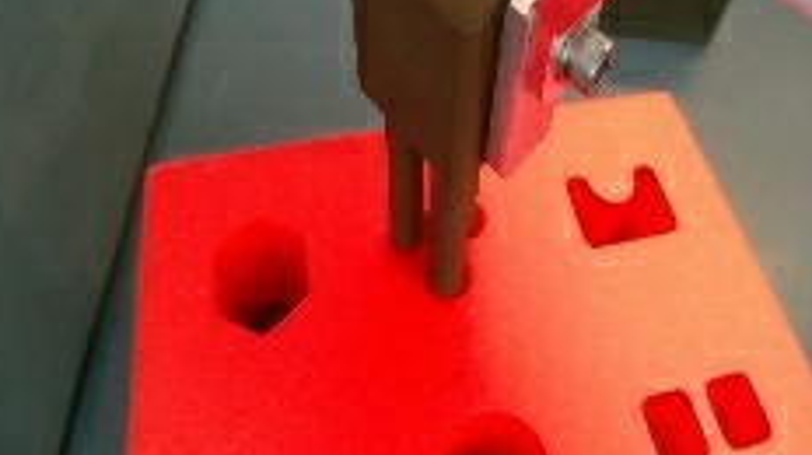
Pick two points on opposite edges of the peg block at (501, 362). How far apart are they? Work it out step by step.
Physical size ≈ 23.0 cm
Edges: (138, 362), (806, 362)
Size in pixels = 806 − 138 = 668 px
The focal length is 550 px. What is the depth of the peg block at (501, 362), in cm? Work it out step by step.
Distance from the camera = focal length × physical size / size in pixels = 550 × 23.0 / 668 = 18.9 cm
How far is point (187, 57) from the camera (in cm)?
30.7
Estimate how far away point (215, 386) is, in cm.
17.3
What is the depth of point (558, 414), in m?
0.178
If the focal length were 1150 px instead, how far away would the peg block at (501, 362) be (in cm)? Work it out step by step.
Distance from the camera = focal length × physical size / size in pixels = 1150 × 23.0 / 668 = 39.6 cm
